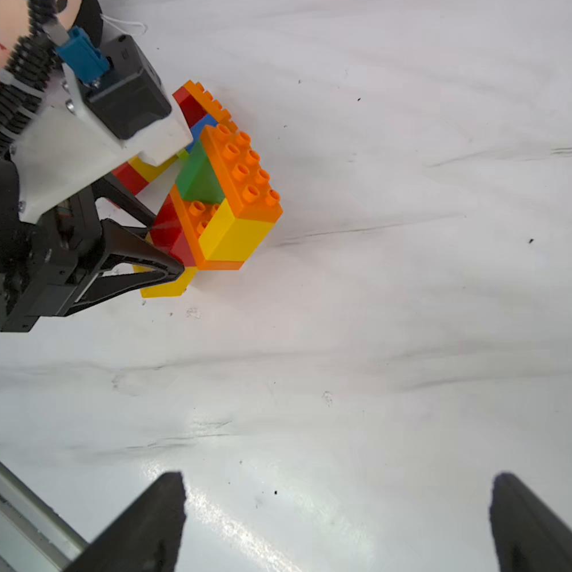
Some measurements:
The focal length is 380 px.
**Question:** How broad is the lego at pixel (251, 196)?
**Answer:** 2.6 centimetres

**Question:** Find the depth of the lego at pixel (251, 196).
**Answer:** 22.3 centimetres

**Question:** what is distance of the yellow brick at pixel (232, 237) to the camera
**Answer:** 23.7 centimetres

